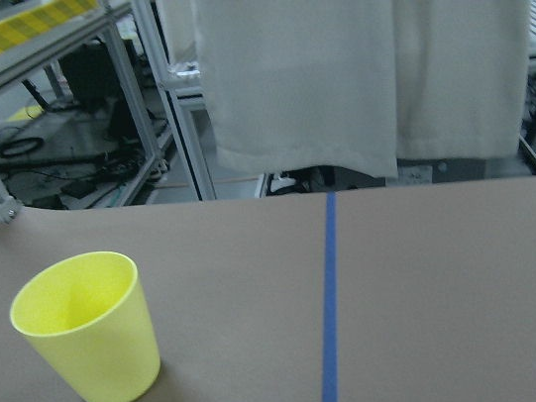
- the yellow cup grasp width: 2.8 inches
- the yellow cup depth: 12.6 inches
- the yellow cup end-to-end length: 4.0 inches
